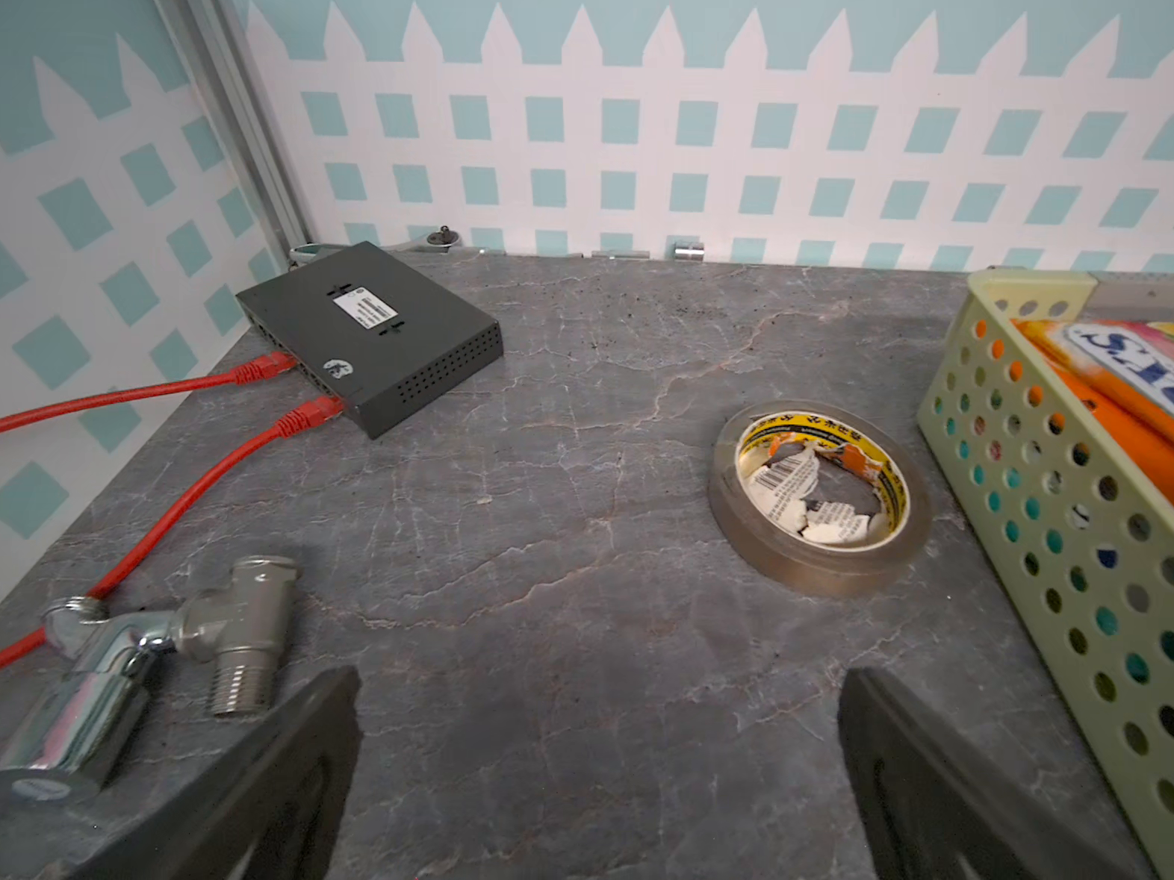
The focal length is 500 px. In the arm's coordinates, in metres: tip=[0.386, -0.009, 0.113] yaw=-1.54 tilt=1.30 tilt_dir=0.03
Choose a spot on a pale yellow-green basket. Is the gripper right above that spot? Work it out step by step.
Pale yellow-green basket: at (1079, 575)
Going straight down, the gripper lands at: (595, 827)
Gap right in the image ≈ 0.180 m
Gap up in the image ≈ 0.063 m
Image right, in the arm's axes = (cos(yaw), sin(yaw)) = (cos(-1.54), sin(-1.54)) = (0.031, -1.000)
Image up, in the arm's axes = (-sin(yaw), cos(yaw)) = (1.000, 0.031)
Move = gap right · image right + gap up · image up = 0.180 · (0.031, -1.000) + 0.063 · (1.000, 0.031) = (0.069, -0.178) m
Goal = tip + move = (0.386, -0.009) + (0.069, -0.178) = (0.455, -0.187) m
Length of the move = √(0.069² + (-0.178)²) = 0.191 m
Lined up (within 0.02 m)? 0.191 ≥ 0.02, so no
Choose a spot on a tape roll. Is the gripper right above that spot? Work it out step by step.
Tape roll: at (819, 496)
Going straight down, the gripper lands at: (595, 827)
Gap right in the image ≈ 0.115 m
Gap up in the image ≈ 0.127 m
Image right, in the arm's axes = (cos(yaw), sin(yaw)) = (cos(-1.54), sin(-1.54)) = (0.031, -1.000)
Image up, in the arm's axes = (-sin(yaw), cos(yaw)) = (1.000, 0.031)
Move = gap right · image right + gap up · image up = 0.115 · (0.031, -1.000) + 0.127 · (1.000, 0.031) = (0.131, -0.111) m
Goal = tip + move = (0.386, -0.009) + (0.131, -0.111) = (0.517, -0.120) m
Length of the move = √(0.131² + (-0.111)²) = 0.172 m
Lined up (within 0.02 m)? 0.172 ≥ 0.02, so no
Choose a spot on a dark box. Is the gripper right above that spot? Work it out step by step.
Dark box: at (373, 334)
Going straight down, the gripper lands at: (595, 827)
Gap right in the image ≈ -0.135 m
Gap up in the image ≈ 0.225 m
Image right, in the arm's axes = (cos(yaw), sin(yaw)) = (cos(-1.54), sin(-1.54)) = (0.031, -1.000)
Image up, in the arm's axes = (-sin(yaw), cos(yaw)) = (1.000, 0.031)
Move = gap right · image right + gap up · image up = -0.135 · (0.031, -1.000) + 0.225 · (1.000, 0.031) = (0.221, 0.142) m
Goal = tip + move = (0.386, -0.009) + (0.221, 0.142) = (0.607, 0.133) m
Length of the move = √(0.221² + 0.142²) = 0.263 m
Lined up (within 0.02 m)? 0.263 ≥ 0.02, so no
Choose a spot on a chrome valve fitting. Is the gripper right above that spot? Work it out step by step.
Chrome valve fitting: at (125, 666)
Going straight down, the gripper lands at: (595, 827)
Gap right in the image ≈ -0.170 m
Gap up in the image ≈ 0.041 m
Image right, in the arm's axes = (cos(yaw), sin(yaw)) = (cos(-1.54), sin(-1.54)) = (0.031, -1.000)
Image up, in the arm's axes = (-sin(yaw), cos(yaw)) = (1.000, 0.031)
Move = gap right · image right + gap up · image up = -0.170 · (0.031, -1.000) + 0.041 · (1.000, 0.031) = (0.036, 0.171) m
Goal = tip + move = (0.386, -0.009) + (0.036, 0.171) = (0.422, 0.162) m
Length of the move = √(0.036² + 0.171²) = 0.175 m
Lined up (within 0.02 m)? 0.175 ≥ 0.02, so no
